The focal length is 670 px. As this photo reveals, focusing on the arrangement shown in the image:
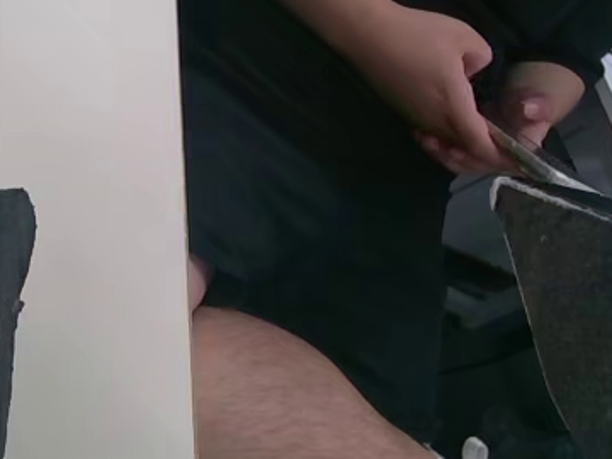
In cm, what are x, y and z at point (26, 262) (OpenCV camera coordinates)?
(-4.3, 0.5, 9.9)

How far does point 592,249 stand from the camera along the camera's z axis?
8.2cm

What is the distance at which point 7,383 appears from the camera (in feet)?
0.283

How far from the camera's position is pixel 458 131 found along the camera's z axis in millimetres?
582

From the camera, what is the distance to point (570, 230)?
0.087 m

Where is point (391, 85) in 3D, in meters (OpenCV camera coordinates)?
(0.072, -0.124, 0.582)

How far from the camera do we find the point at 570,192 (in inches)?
3.54

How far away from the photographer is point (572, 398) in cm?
8.8

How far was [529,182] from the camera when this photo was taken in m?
0.098

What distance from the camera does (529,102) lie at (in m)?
0.744

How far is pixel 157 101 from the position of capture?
0.199 m
